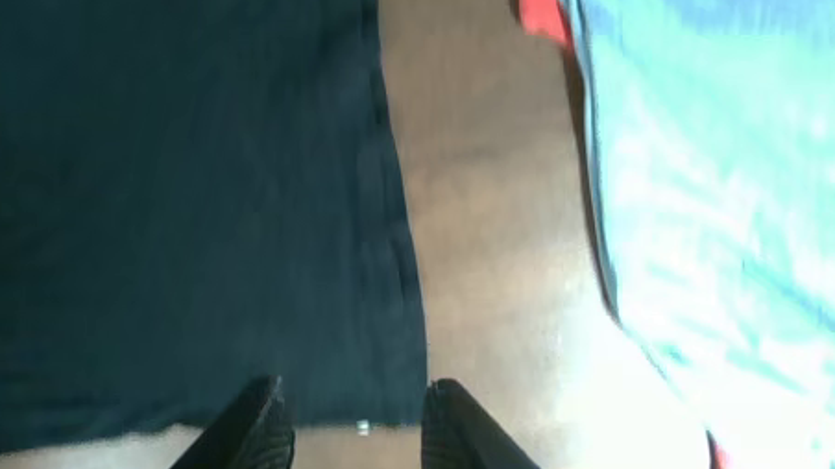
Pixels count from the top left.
gripper to the red garment at (544,17): go left or go right? Answer: Right
gripper to the black fabric at (87,233): go left or go right? Answer: Left
How far away does the black fabric at (87,233) sit from the point where this was shot? Answer: 40.5 centimeters
